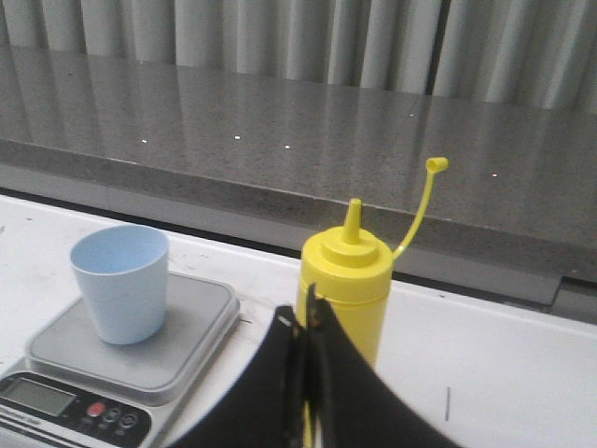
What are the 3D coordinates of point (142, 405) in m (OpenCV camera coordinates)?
(-0.118, 0.148, 0.357)

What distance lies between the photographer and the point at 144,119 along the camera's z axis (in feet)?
2.656

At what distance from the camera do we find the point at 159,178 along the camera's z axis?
0.609 metres

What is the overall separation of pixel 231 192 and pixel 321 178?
0.118 meters

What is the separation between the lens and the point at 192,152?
0.664 meters

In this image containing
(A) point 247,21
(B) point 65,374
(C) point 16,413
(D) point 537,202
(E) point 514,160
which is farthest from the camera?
(A) point 247,21

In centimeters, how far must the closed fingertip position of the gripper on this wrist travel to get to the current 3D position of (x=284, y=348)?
2.8

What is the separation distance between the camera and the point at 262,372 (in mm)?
81

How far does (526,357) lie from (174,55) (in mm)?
1173

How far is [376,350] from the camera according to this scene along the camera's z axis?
322mm

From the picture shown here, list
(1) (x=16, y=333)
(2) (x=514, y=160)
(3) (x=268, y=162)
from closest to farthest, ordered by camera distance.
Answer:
(1) (x=16, y=333), (3) (x=268, y=162), (2) (x=514, y=160)

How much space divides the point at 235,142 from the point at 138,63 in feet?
2.359

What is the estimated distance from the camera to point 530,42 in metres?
0.995

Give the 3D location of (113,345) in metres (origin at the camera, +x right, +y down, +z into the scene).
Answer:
(-0.154, 0.111, 0.390)

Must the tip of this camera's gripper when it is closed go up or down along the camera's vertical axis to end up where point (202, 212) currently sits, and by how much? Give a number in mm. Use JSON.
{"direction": "up", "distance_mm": 33}

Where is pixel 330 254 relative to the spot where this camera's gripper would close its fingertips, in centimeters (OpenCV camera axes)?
(2.0, -0.5, 17.9)

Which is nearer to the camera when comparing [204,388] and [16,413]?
[16,413]

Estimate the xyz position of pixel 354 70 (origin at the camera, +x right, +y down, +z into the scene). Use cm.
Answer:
(14.4, -35.4, 114.4)

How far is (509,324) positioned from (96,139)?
0.609m

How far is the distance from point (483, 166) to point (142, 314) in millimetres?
520

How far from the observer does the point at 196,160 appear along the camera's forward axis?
2.091 feet

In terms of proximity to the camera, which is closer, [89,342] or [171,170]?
[89,342]

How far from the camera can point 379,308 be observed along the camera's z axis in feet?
0.987

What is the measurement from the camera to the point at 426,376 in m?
0.430

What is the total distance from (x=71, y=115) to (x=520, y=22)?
901 millimetres

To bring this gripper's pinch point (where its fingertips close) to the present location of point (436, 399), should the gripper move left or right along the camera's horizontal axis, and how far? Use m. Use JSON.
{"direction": "right", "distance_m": 0.120}

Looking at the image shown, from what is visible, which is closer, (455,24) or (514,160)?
(514,160)
